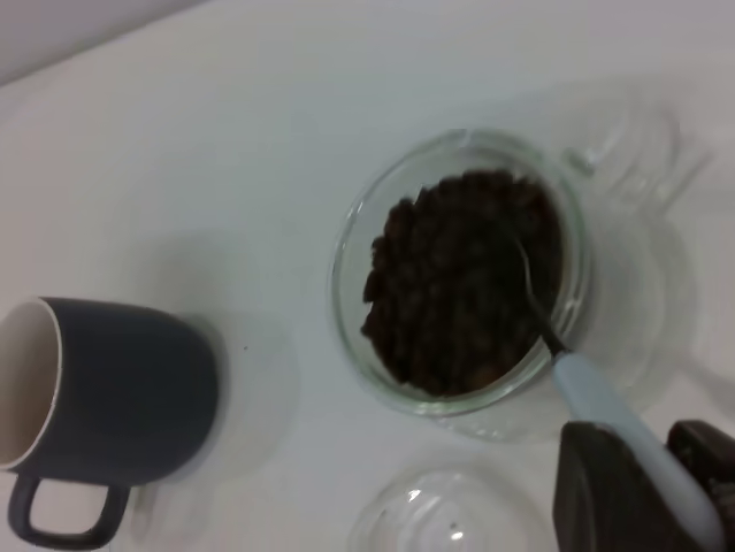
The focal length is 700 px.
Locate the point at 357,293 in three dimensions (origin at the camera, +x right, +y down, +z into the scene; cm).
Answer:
(-0.3, 0.6, 23.3)

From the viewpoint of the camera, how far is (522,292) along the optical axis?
21.0 cm

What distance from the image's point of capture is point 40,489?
0.436 meters

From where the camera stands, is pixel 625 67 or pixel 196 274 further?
pixel 196 274

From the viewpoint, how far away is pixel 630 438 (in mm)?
124

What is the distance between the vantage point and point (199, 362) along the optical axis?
353mm

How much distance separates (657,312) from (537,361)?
6.5 centimetres

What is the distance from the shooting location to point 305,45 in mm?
385

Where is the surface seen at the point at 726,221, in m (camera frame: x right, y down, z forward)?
(0.118, -0.018, 0.234)

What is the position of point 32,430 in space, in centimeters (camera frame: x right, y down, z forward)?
(-15.9, 7.4, 33.3)

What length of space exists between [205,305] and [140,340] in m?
0.057

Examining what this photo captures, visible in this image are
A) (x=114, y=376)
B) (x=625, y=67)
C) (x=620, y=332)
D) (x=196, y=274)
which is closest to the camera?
(x=620, y=332)

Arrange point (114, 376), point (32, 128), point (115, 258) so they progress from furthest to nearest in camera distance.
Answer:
point (32, 128) → point (115, 258) → point (114, 376)

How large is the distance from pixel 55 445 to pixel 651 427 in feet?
0.767

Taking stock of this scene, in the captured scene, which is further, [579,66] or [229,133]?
[229,133]

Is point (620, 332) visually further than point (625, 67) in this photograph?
No

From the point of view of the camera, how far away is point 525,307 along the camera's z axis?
0.209 m

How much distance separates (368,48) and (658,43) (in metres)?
0.144

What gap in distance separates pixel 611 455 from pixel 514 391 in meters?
0.093

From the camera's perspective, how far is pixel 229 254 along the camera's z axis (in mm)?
381

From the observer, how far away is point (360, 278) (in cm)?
23.5

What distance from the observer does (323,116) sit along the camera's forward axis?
36.3cm

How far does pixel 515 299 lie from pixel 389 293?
0.138 ft
